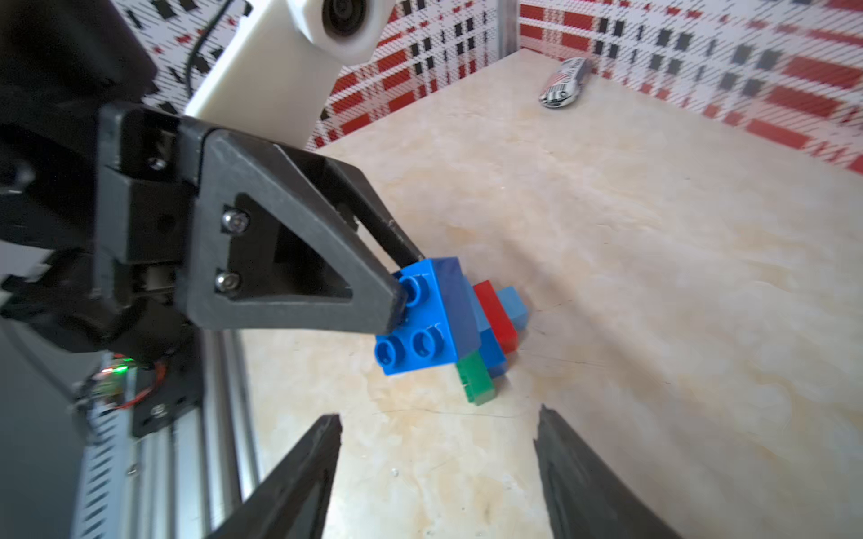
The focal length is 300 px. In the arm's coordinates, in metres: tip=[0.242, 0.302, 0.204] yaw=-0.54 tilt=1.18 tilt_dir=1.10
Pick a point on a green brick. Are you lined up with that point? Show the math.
Green brick: pixel (474, 377)
Spot straight below the gripper: (472, 503)
Gap right in the picture ≈ 0.009 m
Gap up in the picture ≈ 0.081 m
Picture right, in the arm's axes = (cos(yaw), sin(yaw)) = (cos(-0.54), sin(-0.54)) = (0.858, -0.514)
Picture up, in the arm's axes = (-sin(yaw), cos(yaw)) = (0.514, 0.858)
Move = gap right × picture right + gap up × picture up = 0.009 × (0.858, -0.514) + 0.081 × (0.514, 0.858) = (0.049, 0.065) m
New position = tip + move = (0.242, 0.302) + (0.049, 0.065) = (0.291, 0.367) m
Length of the move = √(0.049² + 0.065²) = 0.081 m
Lined up (within 0.02 m)? 0.081 ≥ 0.02, so no
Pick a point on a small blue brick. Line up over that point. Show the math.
Small blue brick: pixel (513, 306)
Spot straight below the gripper: (472, 503)
Gap right in the picture ≈ 0.053 m
Gap up in the picture ≈ 0.144 m
Picture right, in the arm's axes = (cos(yaw), sin(yaw)) = (cos(-0.54), sin(-0.54)) = (0.858, -0.514)
Picture up, in the arm's axes = (-sin(yaw), cos(yaw)) = (0.514, 0.858)
Move = gap right × picture right + gap up × picture up = 0.053 × (0.858, -0.514) + 0.144 × (0.514, 0.858) = (0.119, 0.096) m
New position = tip + move = (0.242, 0.302) + (0.119, 0.096) = (0.361, 0.398) m
Length of the move = √(0.119² + 0.096²) = 0.153 m
Lined up already (within 0.02 m)? 0.153 ≥ 0.02, so no
